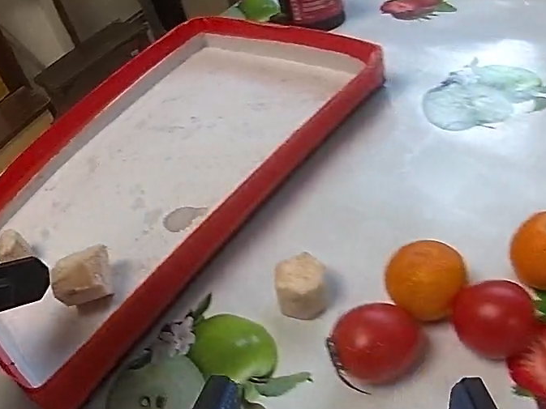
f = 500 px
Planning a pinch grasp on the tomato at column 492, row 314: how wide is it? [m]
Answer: Approx. 0.032 metres.
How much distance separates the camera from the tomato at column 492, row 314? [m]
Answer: Approx. 0.182 metres.
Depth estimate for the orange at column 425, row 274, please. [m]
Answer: Approx. 0.197 metres.
